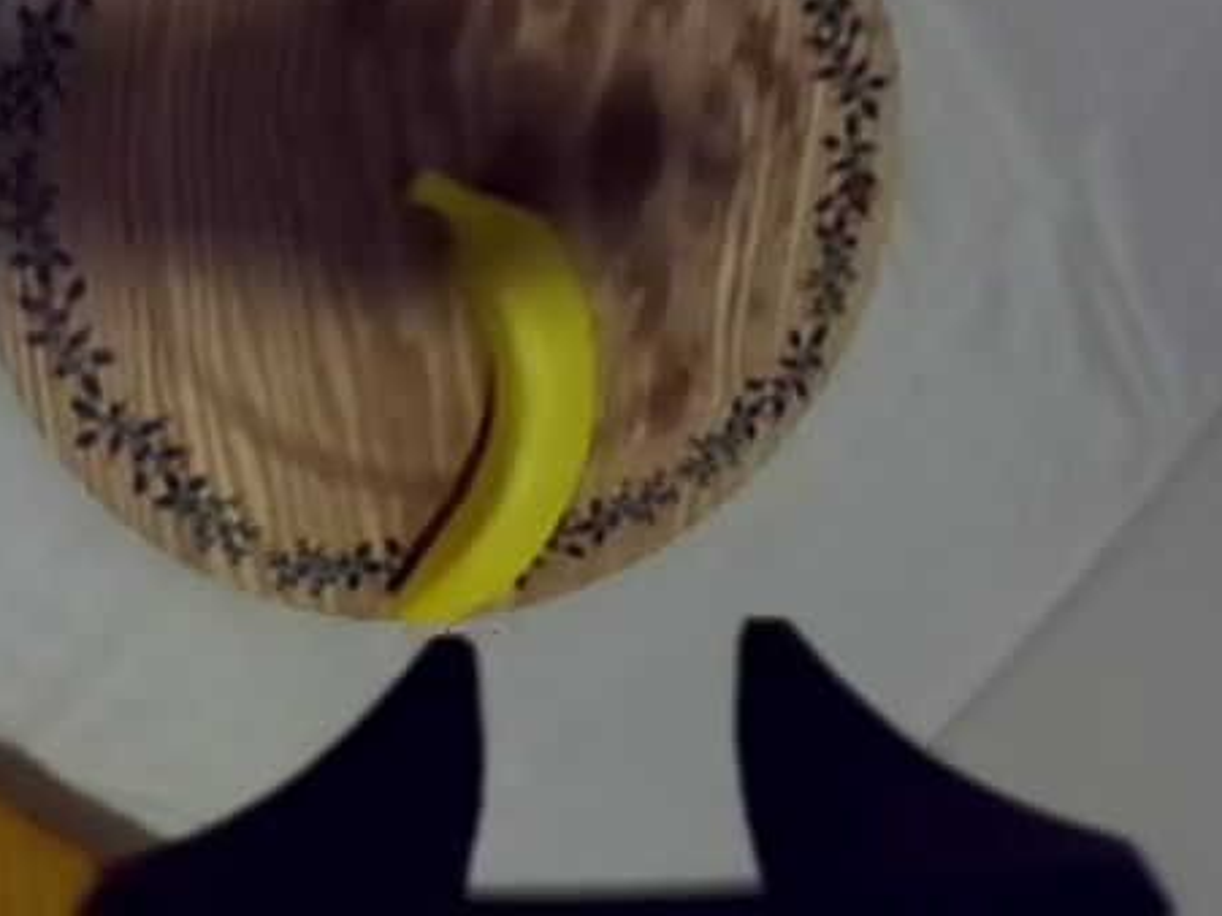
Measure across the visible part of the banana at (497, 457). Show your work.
Real span ≈ 12.5 cm
Edges: (492, 600), (506, 204)
Apparent span = sqrt((506 - 492)^2 + (600 - 204)^2) = 396 px
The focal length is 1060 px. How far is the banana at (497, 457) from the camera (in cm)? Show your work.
Distance from the camera = focal length * real span / apparent span = 1060 * 12.5 / 396 = 33.5 cm
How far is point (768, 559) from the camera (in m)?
0.43
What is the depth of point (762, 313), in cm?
37.1
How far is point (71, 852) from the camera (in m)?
0.34
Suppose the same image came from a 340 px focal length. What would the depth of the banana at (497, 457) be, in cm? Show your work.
Distance from the camera = focal length * real span / apparent span = 340 * 12.5 / 396 = 10.7 cm
